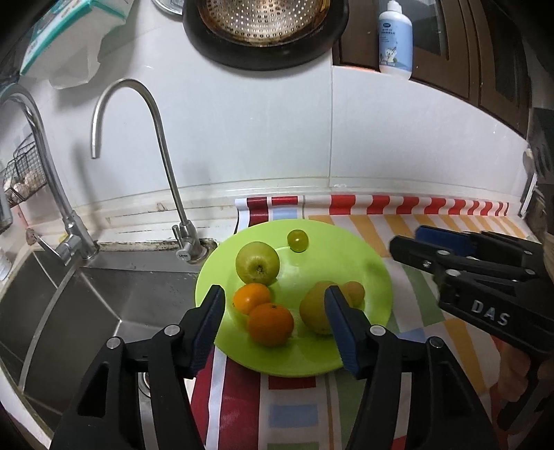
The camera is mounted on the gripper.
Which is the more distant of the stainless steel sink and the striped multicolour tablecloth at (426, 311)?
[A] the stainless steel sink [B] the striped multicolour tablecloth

[A] the stainless steel sink

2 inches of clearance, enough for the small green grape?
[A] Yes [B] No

[A] Yes

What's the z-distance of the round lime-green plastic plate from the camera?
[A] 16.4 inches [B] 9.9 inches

[B] 9.9 inches

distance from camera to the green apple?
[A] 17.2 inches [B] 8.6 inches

[B] 8.6 inches

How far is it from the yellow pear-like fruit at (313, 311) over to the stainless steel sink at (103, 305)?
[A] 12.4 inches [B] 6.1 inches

[A] 12.4 inches

